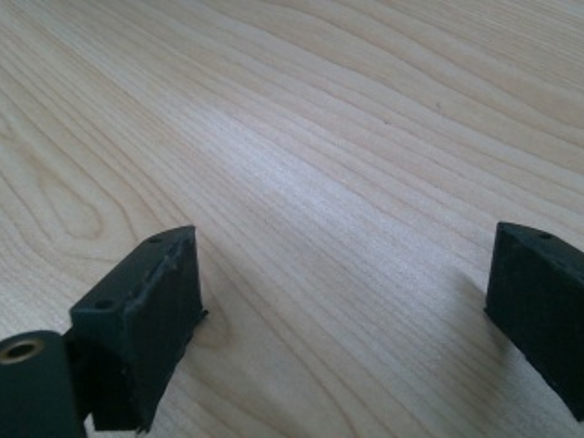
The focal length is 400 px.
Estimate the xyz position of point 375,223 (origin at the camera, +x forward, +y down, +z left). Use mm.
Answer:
(116, 1, -25)

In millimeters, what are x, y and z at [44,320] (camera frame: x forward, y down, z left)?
(106, 27, 64)

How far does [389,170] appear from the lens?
0.12m

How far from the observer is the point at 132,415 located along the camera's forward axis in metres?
0.06

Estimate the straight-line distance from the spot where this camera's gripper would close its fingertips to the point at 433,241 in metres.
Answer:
0.03

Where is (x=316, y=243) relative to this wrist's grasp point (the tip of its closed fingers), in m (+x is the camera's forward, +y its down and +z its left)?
(0.002, 0.001, 0.007)

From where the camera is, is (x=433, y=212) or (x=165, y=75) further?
(x=165, y=75)

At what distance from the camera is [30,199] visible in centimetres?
12.5

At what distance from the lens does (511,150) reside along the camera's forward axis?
12.6 cm

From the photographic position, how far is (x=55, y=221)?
0.396ft

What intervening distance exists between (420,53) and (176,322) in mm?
132

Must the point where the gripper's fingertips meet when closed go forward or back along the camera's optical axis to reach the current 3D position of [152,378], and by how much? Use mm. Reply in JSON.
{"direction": "back", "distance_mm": 45}

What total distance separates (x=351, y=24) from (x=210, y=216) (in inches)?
3.95

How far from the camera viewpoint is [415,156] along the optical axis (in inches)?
4.99

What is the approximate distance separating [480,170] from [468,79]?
0.04 meters

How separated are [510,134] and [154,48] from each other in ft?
0.44

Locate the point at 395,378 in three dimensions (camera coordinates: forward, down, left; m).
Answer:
(0.095, 0.039, -0.025)

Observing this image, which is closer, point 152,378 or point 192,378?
point 152,378

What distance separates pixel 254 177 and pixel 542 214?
88mm

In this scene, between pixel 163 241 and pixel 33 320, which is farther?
pixel 33 320

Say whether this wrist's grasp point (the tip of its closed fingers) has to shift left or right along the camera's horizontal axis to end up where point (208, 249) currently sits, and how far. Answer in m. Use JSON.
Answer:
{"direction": "left", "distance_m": 0.038}

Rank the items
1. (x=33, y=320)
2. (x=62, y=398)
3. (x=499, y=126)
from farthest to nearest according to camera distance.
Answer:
(x=499, y=126) > (x=33, y=320) > (x=62, y=398)

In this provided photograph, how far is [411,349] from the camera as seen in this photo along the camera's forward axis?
9.8cm

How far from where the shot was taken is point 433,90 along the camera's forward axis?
0.460 feet

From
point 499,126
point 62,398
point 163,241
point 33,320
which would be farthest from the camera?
point 499,126

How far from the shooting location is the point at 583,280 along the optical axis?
0.06 meters

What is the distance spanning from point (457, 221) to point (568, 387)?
5.8 centimetres
